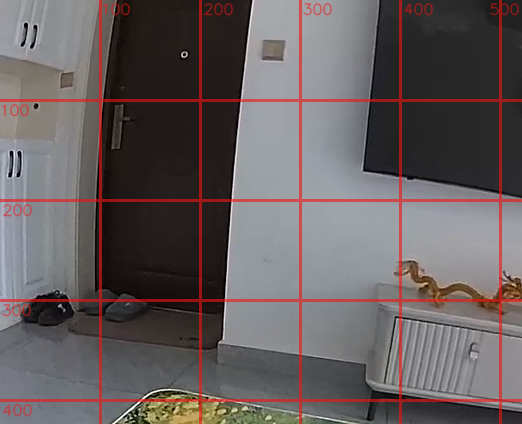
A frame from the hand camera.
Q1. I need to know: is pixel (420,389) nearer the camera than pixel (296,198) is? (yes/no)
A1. yes

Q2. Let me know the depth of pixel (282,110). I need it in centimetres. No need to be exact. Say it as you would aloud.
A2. one hundred eighty-five centimetres

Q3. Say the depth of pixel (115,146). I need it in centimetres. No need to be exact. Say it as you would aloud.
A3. two hundred seventy-two centimetres

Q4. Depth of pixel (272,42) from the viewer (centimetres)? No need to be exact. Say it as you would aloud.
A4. one hundred eighty-six centimetres

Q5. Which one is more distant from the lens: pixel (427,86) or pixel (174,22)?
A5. pixel (174,22)

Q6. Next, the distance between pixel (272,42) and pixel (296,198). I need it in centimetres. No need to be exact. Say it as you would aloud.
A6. sixty-four centimetres

